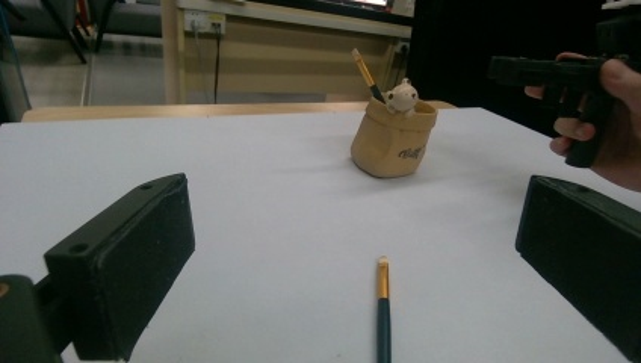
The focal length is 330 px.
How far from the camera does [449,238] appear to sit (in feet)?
0.960

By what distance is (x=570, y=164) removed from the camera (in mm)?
351

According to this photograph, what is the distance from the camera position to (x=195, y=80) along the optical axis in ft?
5.092

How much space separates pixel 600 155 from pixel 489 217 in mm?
134

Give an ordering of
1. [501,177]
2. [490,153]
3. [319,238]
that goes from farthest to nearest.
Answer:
[490,153] → [501,177] → [319,238]

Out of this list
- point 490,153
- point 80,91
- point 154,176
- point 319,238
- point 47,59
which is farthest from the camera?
point 47,59

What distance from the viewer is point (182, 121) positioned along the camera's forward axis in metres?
0.408

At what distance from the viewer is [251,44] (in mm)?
1568

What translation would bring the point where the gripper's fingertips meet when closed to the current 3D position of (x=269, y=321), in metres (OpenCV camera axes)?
(-0.039, 0.080, 0.080)

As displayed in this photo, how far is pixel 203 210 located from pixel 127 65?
3281 mm

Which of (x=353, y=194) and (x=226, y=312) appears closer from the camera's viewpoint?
(x=226, y=312)

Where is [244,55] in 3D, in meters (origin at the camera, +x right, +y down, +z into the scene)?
(-0.369, -0.610, 1.580)

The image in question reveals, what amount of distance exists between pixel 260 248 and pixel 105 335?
0.598ft

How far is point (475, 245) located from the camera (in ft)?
0.948

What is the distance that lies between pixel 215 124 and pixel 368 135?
196 mm

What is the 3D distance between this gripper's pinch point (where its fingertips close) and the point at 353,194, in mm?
219

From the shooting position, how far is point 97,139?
0.335 meters

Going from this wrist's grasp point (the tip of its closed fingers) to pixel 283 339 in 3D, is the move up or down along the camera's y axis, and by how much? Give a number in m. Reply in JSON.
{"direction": "down", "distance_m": 0.086}

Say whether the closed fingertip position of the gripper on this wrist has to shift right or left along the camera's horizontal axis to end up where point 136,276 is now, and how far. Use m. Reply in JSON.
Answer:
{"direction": "left", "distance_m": 0.048}

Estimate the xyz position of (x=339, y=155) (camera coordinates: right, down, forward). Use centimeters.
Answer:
(2.3, -3.2, 40.3)

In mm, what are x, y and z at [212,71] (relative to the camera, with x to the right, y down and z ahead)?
(-515, -523, 1559)

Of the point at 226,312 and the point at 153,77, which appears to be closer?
the point at 226,312

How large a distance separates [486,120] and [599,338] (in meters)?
0.495

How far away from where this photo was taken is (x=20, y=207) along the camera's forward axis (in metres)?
0.235

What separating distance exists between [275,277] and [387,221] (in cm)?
12.4

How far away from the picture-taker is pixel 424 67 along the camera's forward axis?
4.889 feet

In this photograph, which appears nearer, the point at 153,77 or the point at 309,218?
the point at 309,218
